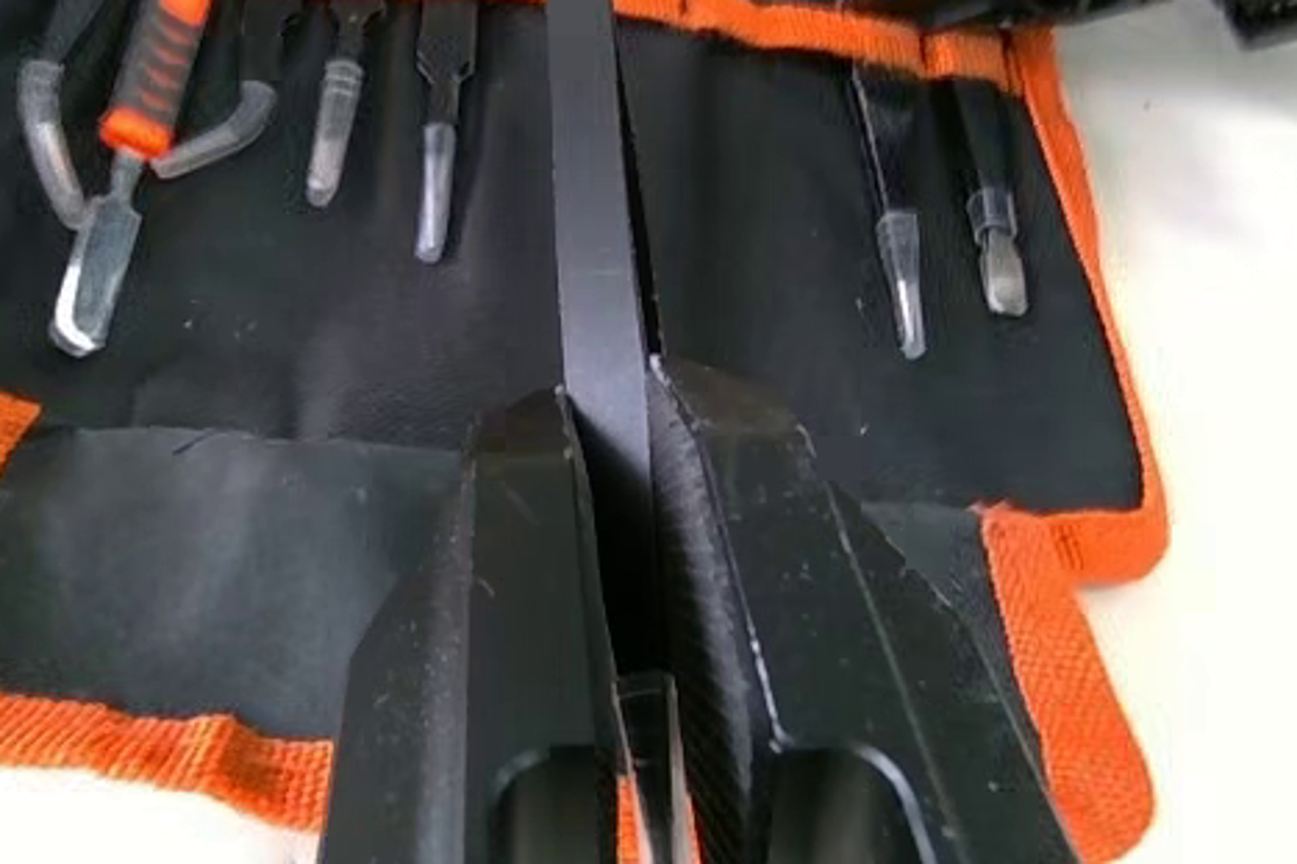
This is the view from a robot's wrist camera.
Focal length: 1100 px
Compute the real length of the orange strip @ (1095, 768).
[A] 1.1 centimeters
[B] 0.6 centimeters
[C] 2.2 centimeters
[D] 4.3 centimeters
[D] 4.3 centimeters
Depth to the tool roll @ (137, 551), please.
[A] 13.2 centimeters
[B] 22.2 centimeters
[A] 13.2 centimeters
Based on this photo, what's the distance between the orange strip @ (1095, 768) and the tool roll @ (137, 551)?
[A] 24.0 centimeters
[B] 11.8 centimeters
[B] 11.8 centimeters
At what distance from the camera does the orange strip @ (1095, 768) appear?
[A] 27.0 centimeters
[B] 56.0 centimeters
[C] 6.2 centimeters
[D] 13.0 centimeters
[D] 13.0 centimeters
